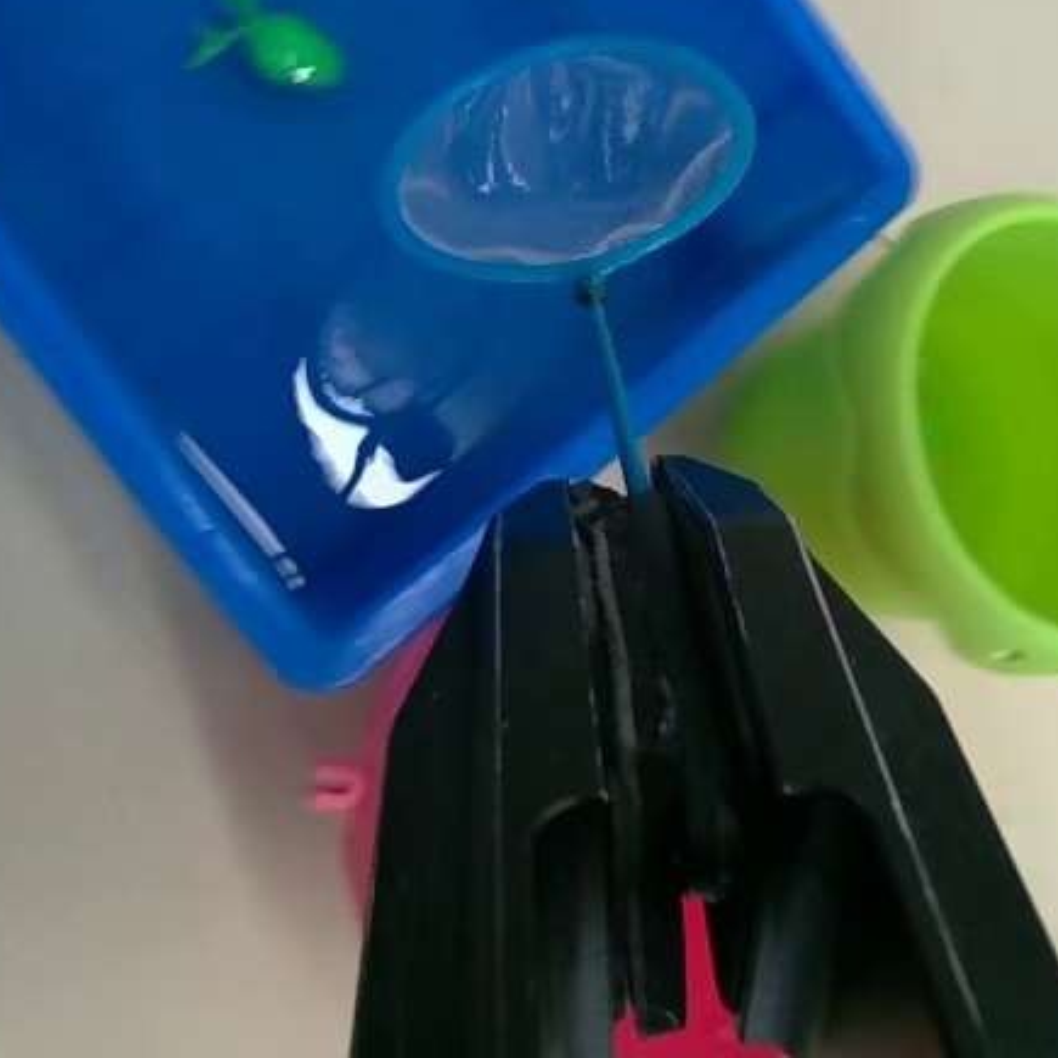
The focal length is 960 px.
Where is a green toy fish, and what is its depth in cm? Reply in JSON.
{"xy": [293, 54], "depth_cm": 23.8}
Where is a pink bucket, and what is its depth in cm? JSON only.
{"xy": [346, 784], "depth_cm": 22.7}
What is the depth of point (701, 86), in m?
0.190
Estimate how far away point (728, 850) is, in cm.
6.0
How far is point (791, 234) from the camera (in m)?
0.242
